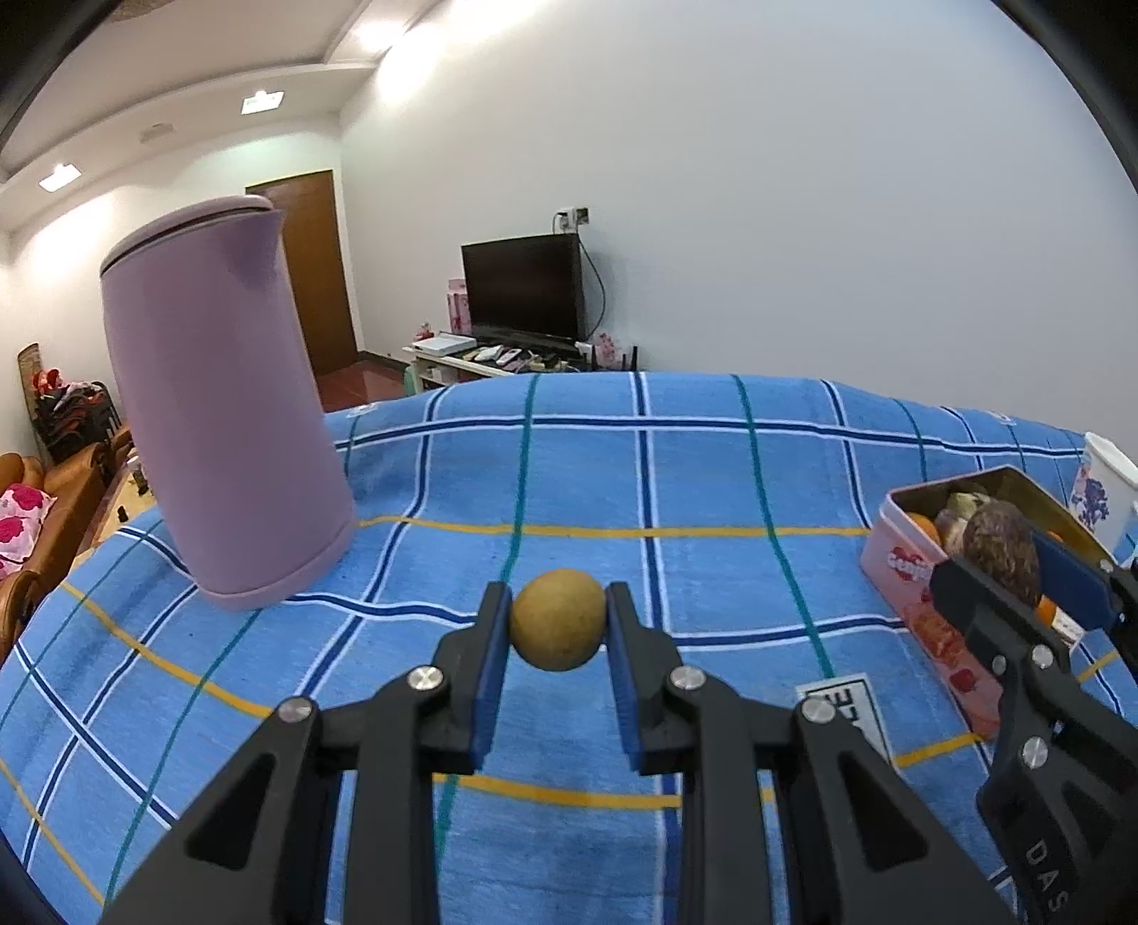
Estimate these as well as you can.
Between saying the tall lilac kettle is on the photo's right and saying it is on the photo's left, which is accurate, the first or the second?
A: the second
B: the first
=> A
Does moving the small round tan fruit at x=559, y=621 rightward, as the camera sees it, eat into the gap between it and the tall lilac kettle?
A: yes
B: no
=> B
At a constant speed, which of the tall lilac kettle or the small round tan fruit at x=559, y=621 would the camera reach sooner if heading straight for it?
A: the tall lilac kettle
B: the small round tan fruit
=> B
